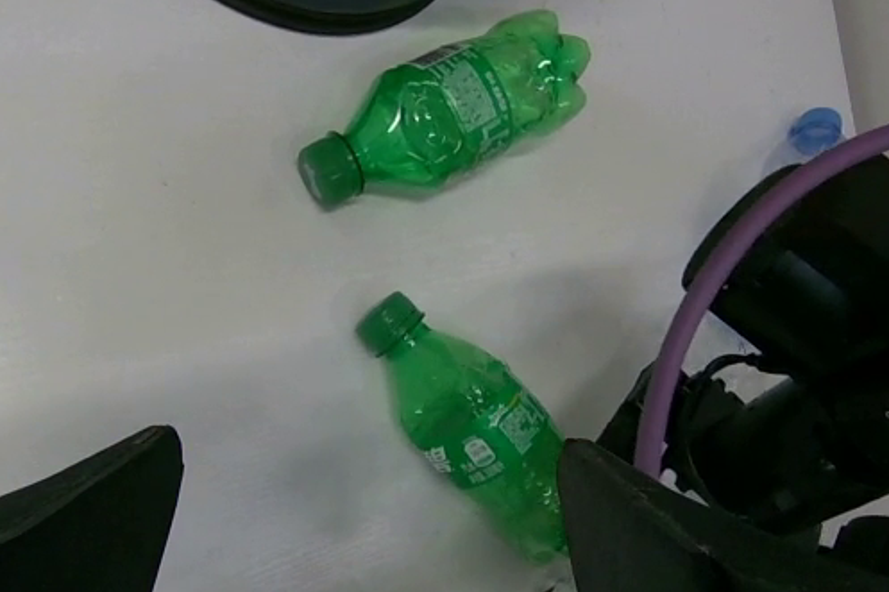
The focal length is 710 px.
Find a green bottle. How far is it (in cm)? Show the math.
Position in the image: (448, 109)
Edge pixels: (419, 60), (472, 167)
Apparent size = sqrt((472 - 419)^2 + (167 - 60)^2) = 119 px
Physical size: about 5.6 cm
Depth = focal length * physical size / apparent size = 710 * 5.6 / 119 = 33.4 cm
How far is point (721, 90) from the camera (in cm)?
51.9
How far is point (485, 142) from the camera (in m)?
0.338
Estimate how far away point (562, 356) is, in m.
0.424
